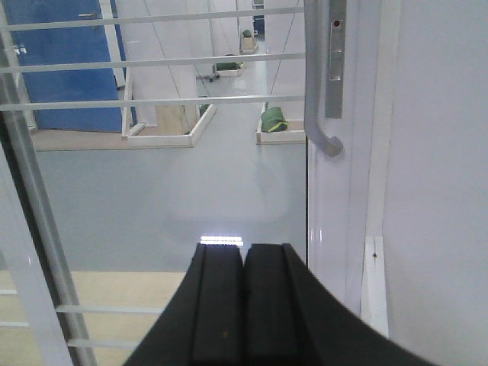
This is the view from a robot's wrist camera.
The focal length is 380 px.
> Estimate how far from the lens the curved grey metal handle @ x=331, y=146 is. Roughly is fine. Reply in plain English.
Around 25 in.
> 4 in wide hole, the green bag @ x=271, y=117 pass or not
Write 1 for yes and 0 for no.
1
